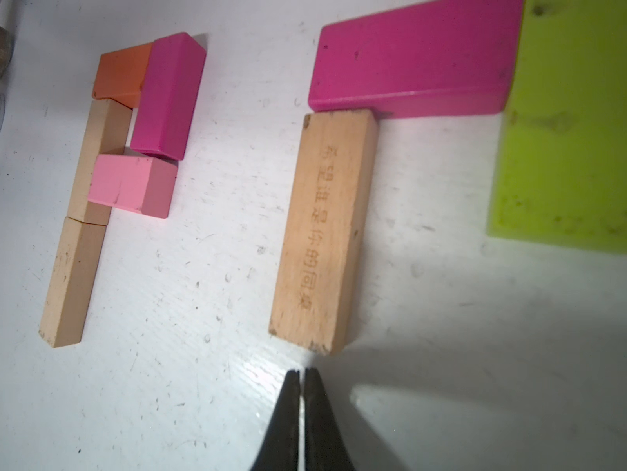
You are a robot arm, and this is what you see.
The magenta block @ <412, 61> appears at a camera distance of 8.2 cm.
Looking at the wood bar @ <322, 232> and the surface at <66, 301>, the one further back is the surface at <66, 301>.
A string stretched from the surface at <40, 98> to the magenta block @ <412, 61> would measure 35.4 cm.
